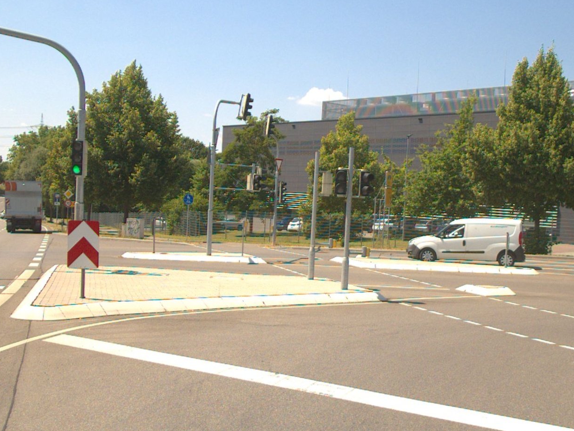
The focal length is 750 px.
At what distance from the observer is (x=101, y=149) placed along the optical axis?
1967 inches

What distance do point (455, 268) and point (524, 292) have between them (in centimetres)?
678

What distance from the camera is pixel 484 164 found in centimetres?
3789

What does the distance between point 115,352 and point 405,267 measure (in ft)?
64.2

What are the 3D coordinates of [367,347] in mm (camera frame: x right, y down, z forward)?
(1041, 1639, 9787)

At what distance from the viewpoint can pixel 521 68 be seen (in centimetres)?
3844

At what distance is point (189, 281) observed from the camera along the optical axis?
17127 mm

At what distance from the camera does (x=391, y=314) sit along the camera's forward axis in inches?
564

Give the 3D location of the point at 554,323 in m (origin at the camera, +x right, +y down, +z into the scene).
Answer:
(5.08, 1.96, 14.29)

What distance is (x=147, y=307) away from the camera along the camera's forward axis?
1239 cm

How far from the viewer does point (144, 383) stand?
279 inches

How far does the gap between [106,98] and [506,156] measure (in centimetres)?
2761

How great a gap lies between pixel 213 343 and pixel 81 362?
1.94m

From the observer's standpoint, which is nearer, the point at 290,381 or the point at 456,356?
the point at 290,381

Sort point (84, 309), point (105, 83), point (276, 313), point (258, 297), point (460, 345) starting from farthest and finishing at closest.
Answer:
1. point (105, 83)
2. point (258, 297)
3. point (276, 313)
4. point (84, 309)
5. point (460, 345)

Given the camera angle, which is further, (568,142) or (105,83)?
(105,83)

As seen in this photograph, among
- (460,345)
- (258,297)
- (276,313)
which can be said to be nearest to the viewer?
(460,345)

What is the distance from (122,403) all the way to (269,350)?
3033 mm

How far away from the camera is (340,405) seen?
21.6ft

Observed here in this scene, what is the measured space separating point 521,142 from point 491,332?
25.9 m

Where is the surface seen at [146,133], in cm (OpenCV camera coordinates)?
(-964, -533, 5191)

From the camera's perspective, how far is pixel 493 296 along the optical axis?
1898 centimetres
